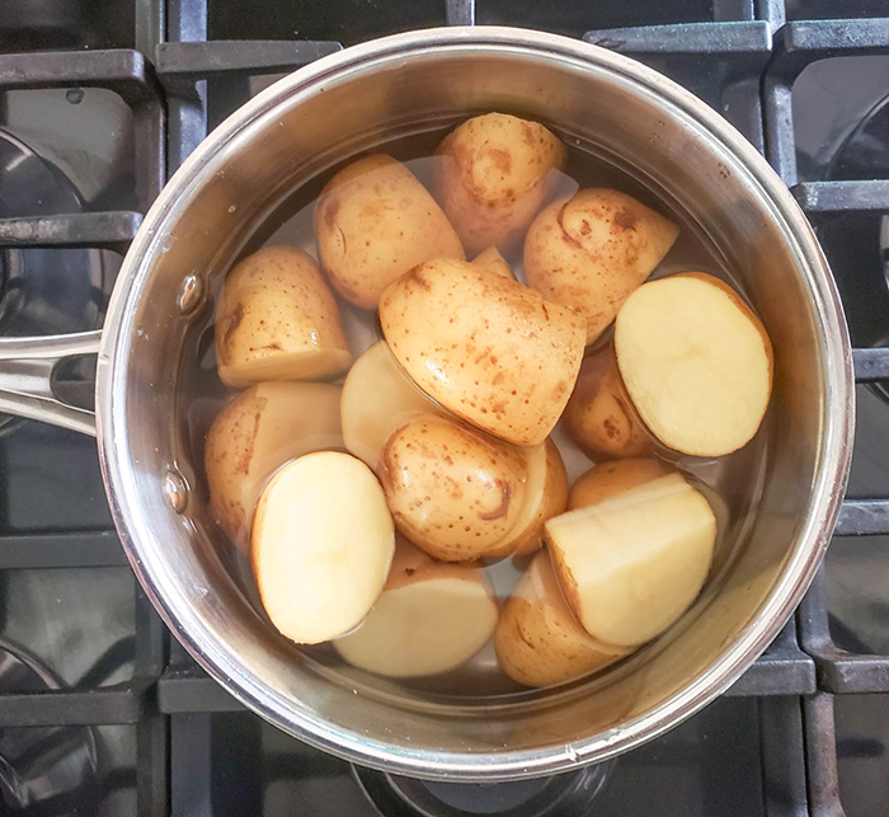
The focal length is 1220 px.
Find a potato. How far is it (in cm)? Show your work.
Location: (484, 346)
Opposite edges: (390, 287), (565, 402)
Apparent size = √((565 − 390)² + (402 − 287)²) = 209 px
Real size ≈ 6.1 cm
Depth = focal length × real size / apparent size = 1220 × 6.1 / 209 = 35.6 cm
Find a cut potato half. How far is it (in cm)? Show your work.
Location: (320, 545)
Opposite edges: (310, 642), (333, 451)
Apparent size = √((333 − 310)² + (642 − 451)²) = 192 px
Real size ≈ 5.8 cm
Depth = focal length × real size / apparent size = 1220 × 5.8 / 192 = 36.9 cm
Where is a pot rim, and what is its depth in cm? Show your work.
Location: (732, 652)
Opposite edges: (117, 281), (823, 550)
Apparent size = √((823 − 117)² + (550 − 281)²) = 756 px
Real size ≈ 20.6 cm
Depth = focal length × real size / apparent size = 1220 × 20.6 / 756 = 33.2 cm
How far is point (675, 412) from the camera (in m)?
0.378
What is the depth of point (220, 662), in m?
0.334
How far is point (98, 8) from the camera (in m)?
0.432
